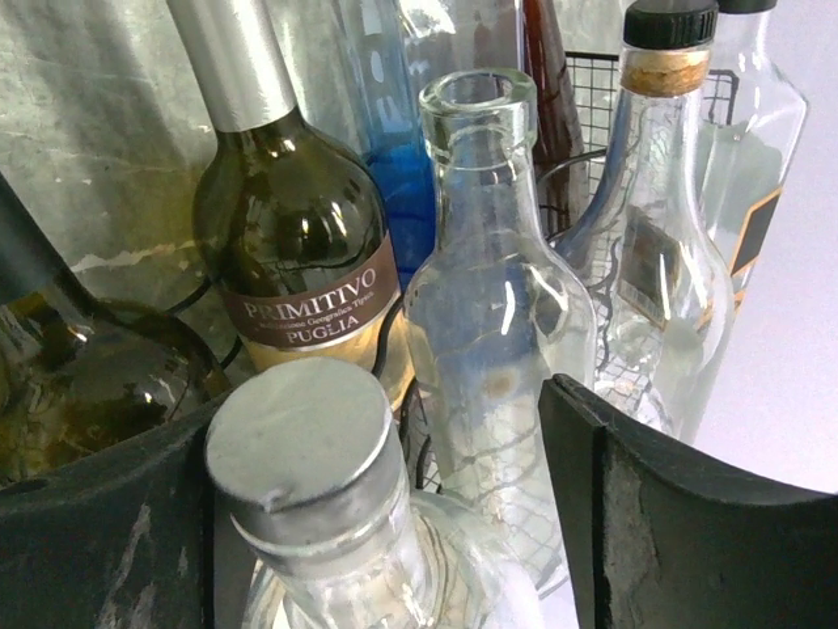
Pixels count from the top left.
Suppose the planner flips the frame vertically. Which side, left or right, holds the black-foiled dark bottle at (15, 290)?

left

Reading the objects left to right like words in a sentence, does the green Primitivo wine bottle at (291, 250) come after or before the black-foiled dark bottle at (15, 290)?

after

